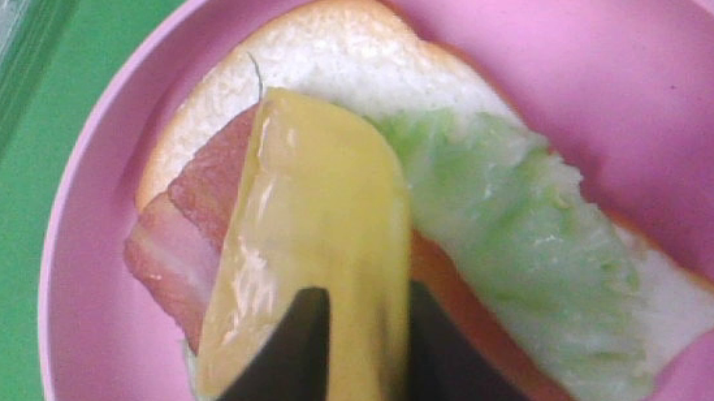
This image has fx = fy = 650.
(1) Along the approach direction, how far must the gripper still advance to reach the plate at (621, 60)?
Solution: 6.2 centimetres.
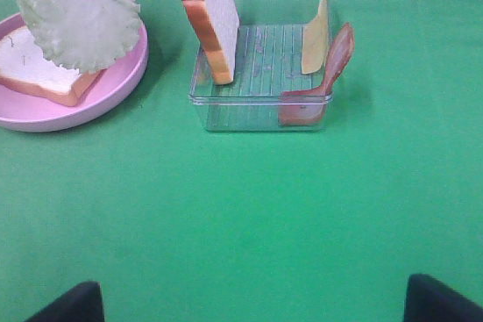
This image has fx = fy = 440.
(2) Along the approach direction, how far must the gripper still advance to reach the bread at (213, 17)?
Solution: 35.1 centimetres.
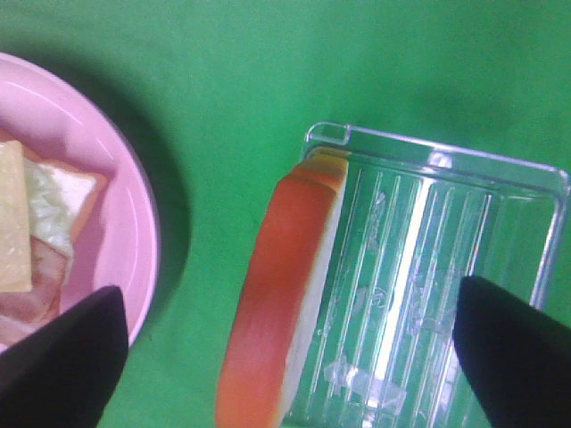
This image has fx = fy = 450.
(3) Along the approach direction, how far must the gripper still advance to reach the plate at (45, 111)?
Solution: 16.3 centimetres.
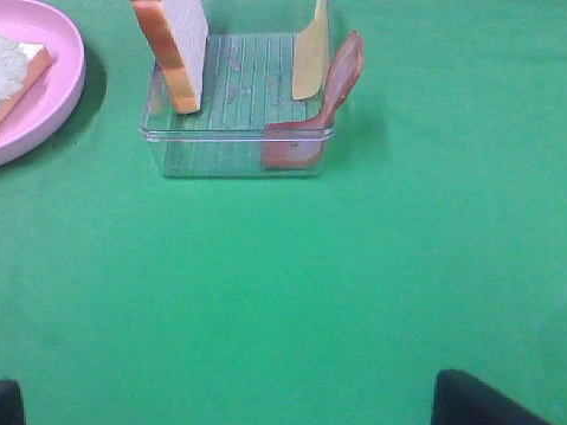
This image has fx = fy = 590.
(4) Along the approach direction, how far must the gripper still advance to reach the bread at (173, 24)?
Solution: 35.1 centimetres.
